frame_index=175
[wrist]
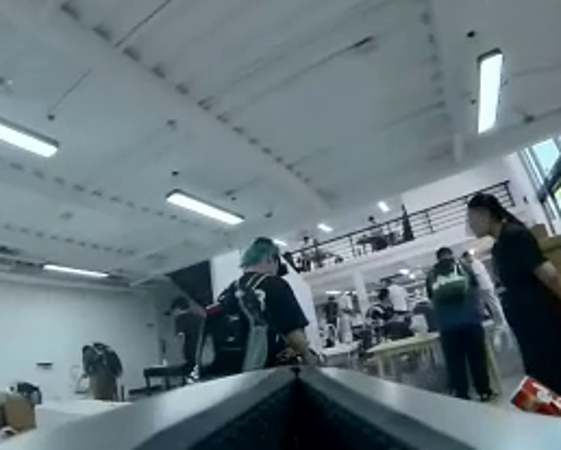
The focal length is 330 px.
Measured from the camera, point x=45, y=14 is 5 feet away.
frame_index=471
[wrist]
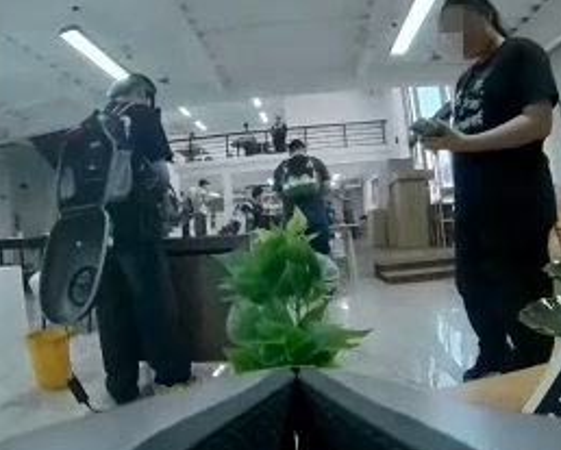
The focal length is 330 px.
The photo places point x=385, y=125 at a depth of 16 feet.
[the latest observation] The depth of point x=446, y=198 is 16 feet.
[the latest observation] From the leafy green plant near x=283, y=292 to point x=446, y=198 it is 17 feet.
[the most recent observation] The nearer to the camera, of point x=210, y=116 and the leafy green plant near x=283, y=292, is the leafy green plant near x=283, y=292.
